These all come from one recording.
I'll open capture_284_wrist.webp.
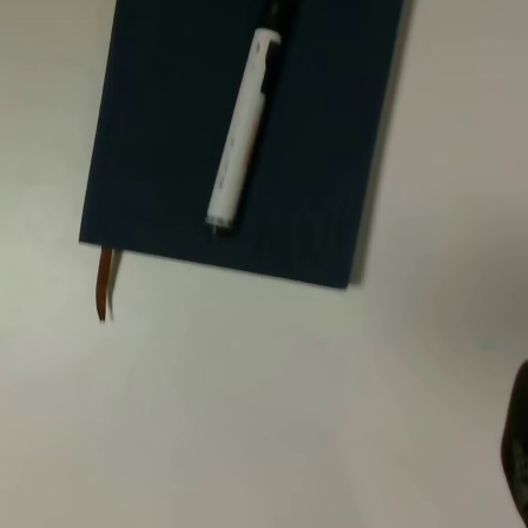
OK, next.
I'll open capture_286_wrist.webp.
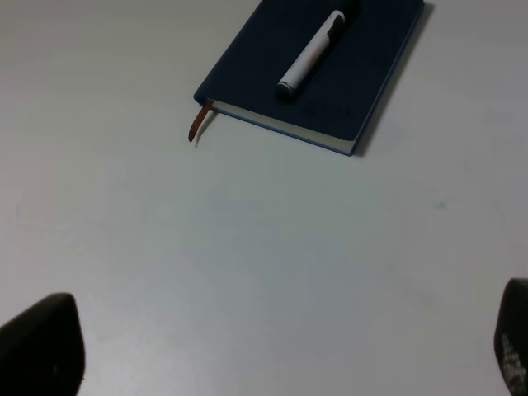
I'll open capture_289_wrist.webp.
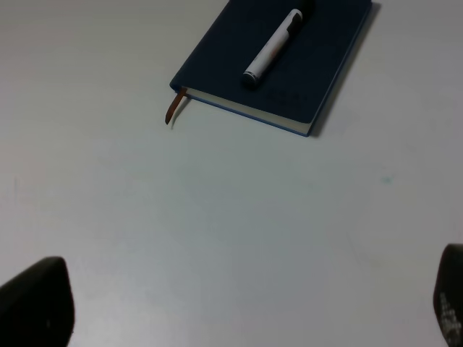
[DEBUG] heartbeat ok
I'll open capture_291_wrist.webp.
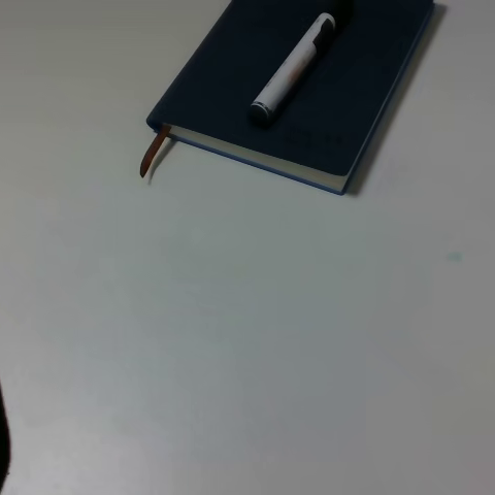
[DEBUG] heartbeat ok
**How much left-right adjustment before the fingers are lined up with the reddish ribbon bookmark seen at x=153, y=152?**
To line the gripper up with the reddish ribbon bookmark seen at x=153, y=152, it needs to move 6.1 cm left.

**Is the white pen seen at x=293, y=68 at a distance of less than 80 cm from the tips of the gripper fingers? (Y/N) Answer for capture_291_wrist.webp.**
Y

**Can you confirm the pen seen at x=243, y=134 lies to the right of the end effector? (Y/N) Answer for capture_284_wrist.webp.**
Y

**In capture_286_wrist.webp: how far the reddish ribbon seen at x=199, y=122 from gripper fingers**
The distance from the fingertips to the reddish ribbon seen at x=199, y=122 is 33.0 cm.

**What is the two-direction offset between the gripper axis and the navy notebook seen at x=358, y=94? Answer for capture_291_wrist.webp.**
The alignment correction needed for the navy notebook seen at x=358, y=94 in the end effector's frame is 8.2 cm right and 0.5 cm up.

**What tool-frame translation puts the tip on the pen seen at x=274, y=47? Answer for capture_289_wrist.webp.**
Expressed in the hand's own frame, the displacement to the pen seen at x=274, y=47 is 3.7 cm right, 2.2 cm up and 35.1 cm forward.

